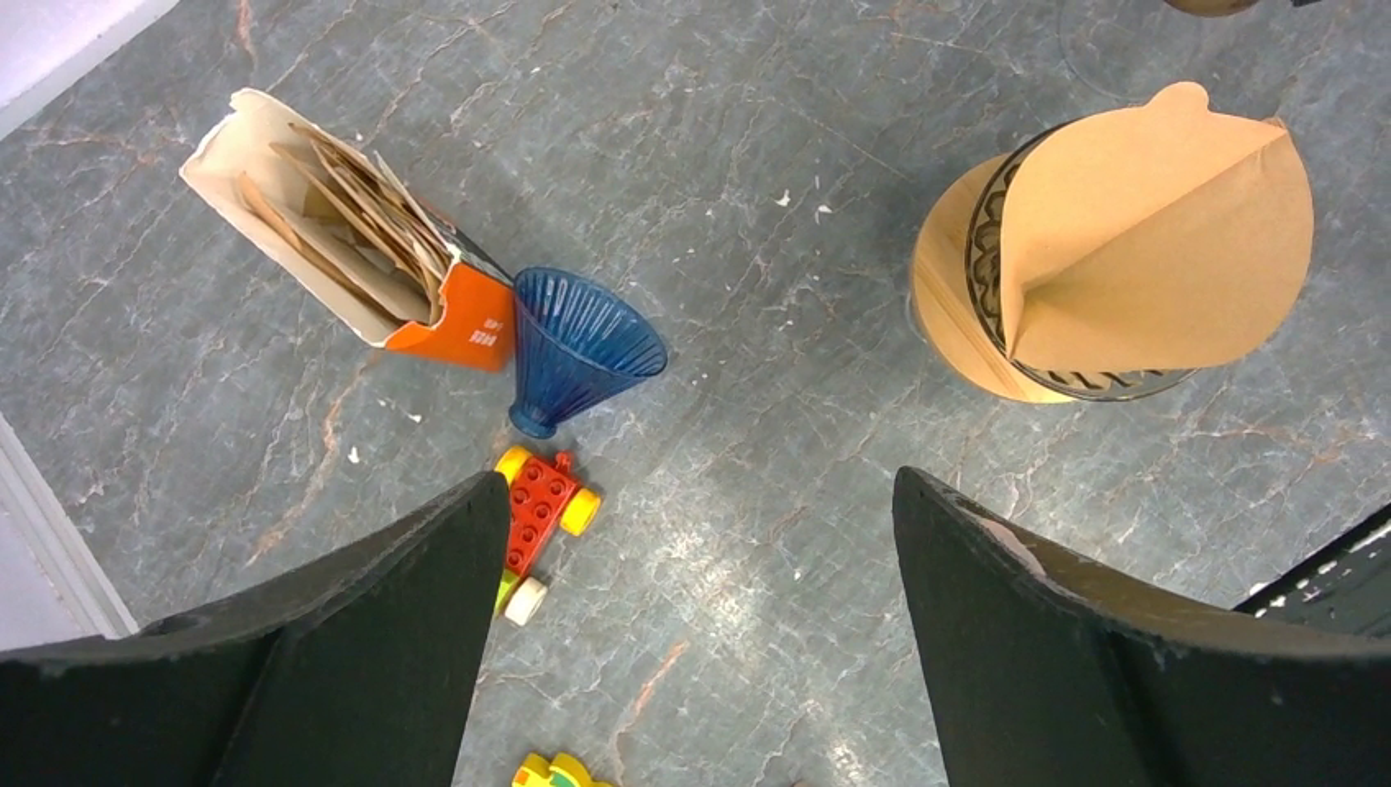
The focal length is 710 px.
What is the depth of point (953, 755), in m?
0.11
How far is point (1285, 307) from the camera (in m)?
0.25
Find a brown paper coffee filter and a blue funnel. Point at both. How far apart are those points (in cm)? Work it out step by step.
Brown paper coffee filter: pixel (1157, 228), depth ≈ 28.5 cm
Blue funnel: pixel (571, 384), depth ≈ 37.7 cm
Difference across the image ≈ 26.1 cm
Depth difference = 37.7 - 28.5 = 9.2 cm
Total distance = √(difference across the image² + depth difference²) = √(26.1² + 9.2²) = 27.7 cm
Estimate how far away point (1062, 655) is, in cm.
7.7
